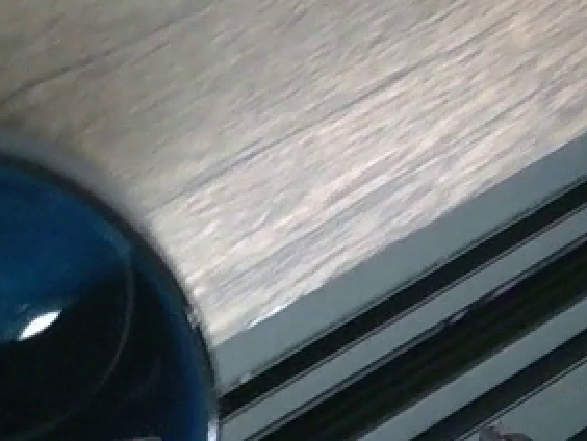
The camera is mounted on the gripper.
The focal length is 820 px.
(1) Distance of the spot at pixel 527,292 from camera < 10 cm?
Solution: Nope
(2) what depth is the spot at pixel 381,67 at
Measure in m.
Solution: From the viewpoint of this photo, the spot at pixel 381,67 is 0.216 m away.
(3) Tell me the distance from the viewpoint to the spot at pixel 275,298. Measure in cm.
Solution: The spot at pixel 275,298 is at a depth of 22.1 cm.
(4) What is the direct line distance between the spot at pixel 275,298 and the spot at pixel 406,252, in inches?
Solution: The straight-line distance between the spot at pixel 275,298 and the spot at pixel 406,252 is 1.5 in.
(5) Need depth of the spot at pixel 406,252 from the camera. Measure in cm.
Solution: In this image, the depth of the spot at pixel 406,252 is roughly 22.8 cm.
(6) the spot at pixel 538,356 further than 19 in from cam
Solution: Nope
